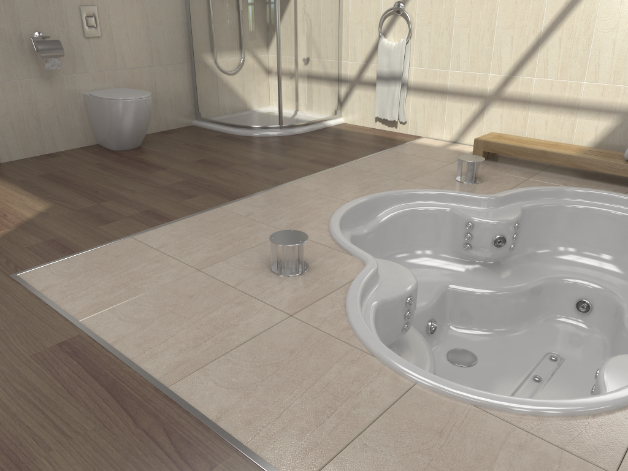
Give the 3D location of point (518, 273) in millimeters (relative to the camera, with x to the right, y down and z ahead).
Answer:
(1102, 203, 2930)

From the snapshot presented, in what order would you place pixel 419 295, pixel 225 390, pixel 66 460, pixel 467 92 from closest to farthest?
pixel 66 460
pixel 225 390
pixel 419 295
pixel 467 92

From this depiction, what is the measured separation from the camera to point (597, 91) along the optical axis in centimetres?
326

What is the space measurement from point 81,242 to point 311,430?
1.51m

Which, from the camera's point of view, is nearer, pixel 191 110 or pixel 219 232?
pixel 219 232

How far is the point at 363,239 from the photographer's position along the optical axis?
2.80 m

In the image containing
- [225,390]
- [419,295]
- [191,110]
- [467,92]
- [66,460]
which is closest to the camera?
[66,460]

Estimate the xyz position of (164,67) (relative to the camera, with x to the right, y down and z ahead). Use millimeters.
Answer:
(-1162, -1305, 4231)

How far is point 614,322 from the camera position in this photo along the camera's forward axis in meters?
2.71

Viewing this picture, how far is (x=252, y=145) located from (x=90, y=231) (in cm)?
169

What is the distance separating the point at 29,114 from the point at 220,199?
5.46ft

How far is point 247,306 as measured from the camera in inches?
73.8

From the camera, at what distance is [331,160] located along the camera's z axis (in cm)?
355

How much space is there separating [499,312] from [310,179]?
4.19 feet

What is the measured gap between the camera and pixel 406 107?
13.7 feet

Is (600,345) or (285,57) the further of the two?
(285,57)

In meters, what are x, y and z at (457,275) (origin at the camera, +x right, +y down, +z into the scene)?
(0.77, 0.21, 2.91)

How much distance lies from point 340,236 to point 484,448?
1.24m

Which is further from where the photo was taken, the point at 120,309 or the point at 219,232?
the point at 219,232

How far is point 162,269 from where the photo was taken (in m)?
2.13

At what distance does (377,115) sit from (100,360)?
3219 mm

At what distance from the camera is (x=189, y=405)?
1417mm

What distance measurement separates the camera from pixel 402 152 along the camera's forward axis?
374 cm
